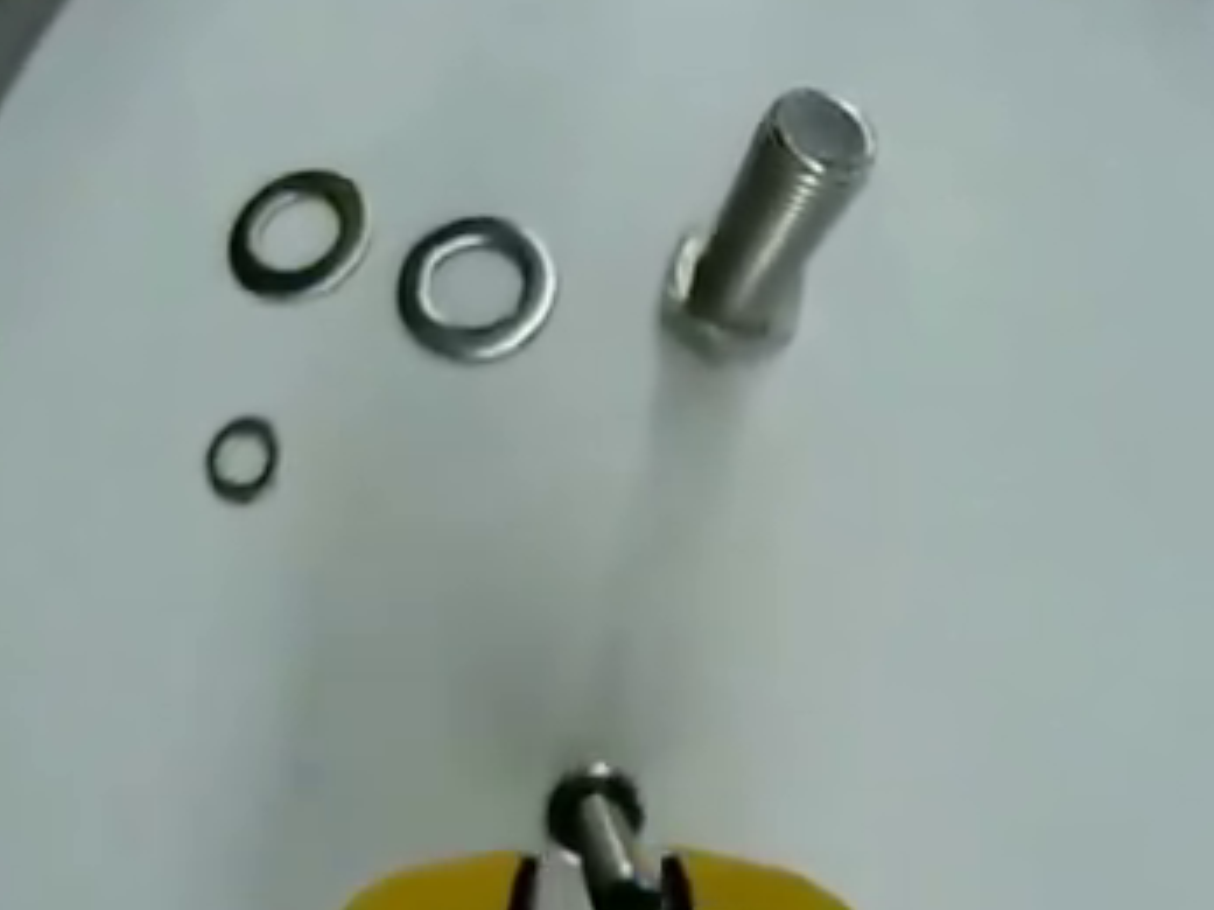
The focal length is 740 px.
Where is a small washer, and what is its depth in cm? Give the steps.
Location: (467, 341)
Edge pixels: (400, 290), (554, 290)
Apparent size = 554 - 400 = 154 px
Physical size ≈ 3.5 cm
Distance = focal length × physical size / apparent size = 740 × 3.5 / 154 = 16.8 cm
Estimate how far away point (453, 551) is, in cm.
15.1
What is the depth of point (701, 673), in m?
0.151
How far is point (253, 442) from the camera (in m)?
0.152
